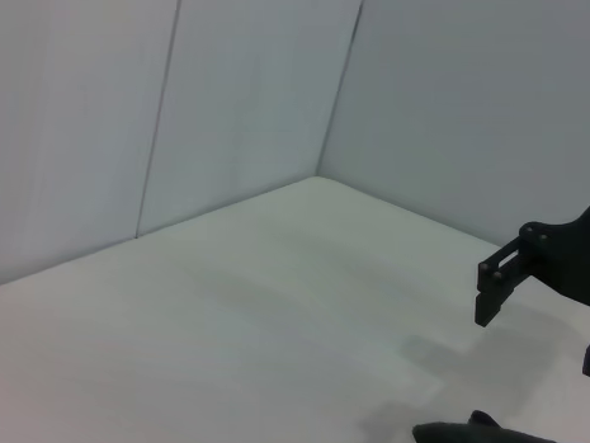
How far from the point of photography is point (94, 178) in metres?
0.631

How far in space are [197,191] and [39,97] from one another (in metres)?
0.255

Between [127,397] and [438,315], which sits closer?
[127,397]

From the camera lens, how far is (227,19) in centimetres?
71.5

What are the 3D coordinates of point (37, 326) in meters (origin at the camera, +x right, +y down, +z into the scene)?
(-0.179, 0.073, 0.538)

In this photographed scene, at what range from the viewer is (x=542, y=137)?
90.7cm

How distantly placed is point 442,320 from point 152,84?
13.16 inches

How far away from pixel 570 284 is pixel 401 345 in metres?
0.202

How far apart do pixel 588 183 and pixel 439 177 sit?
17.3 centimetres

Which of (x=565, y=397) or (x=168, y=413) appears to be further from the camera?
(x=565, y=397)

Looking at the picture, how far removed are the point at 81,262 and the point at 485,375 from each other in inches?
13.64

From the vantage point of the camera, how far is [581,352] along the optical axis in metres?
0.728

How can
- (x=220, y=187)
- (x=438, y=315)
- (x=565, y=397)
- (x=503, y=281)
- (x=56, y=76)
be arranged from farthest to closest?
1. (x=220, y=187)
2. (x=438, y=315)
3. (x=565, y=397)
4. (x=56, y=76)
5. (x=503, y=281)

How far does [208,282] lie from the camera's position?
66.6 cm

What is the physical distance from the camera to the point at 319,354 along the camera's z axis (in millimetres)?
601

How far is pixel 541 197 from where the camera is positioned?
921 millimetres

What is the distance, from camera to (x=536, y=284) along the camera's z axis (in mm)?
864

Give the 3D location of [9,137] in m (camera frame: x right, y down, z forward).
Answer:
(-0.197, -0.058, 0.536)

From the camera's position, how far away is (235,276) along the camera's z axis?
692 millimetres

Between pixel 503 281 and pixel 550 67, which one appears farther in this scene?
pixel 550 67

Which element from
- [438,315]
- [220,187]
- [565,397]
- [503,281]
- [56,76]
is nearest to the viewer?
[503,281]

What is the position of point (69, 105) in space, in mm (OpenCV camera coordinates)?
(-167, -85, 575)

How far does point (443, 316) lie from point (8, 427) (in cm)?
41.6
